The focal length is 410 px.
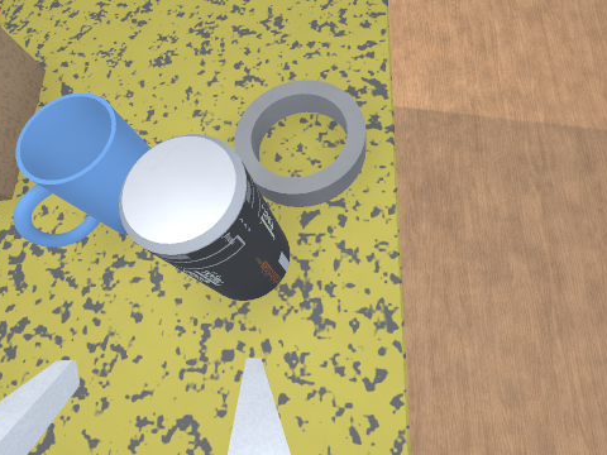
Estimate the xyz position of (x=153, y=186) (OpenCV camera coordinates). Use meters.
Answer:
(-0.074, -0.020, 0.200)

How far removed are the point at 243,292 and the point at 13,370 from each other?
0.193 meters

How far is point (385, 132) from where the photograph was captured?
13.03 inches

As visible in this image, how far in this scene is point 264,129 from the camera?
1.128ft

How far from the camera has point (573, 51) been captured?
3.645 ft

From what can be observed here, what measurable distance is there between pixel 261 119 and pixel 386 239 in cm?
14.0

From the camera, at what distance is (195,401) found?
278 millimetres

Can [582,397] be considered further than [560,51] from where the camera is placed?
No

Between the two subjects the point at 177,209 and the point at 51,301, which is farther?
the point at 51,301

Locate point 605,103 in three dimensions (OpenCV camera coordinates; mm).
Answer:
(782, -323, 1041)

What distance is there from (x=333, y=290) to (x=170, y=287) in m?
0.125

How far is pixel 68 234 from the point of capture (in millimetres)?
306

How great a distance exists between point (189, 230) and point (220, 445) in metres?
0.161

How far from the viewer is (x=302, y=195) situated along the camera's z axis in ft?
0.980

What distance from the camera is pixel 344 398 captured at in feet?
0.867

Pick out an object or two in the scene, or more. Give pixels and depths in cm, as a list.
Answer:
- can (205, 216): 18.9 cm
- mug (66, 153): 30.2 cm

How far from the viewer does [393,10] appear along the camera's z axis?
49.73 inches
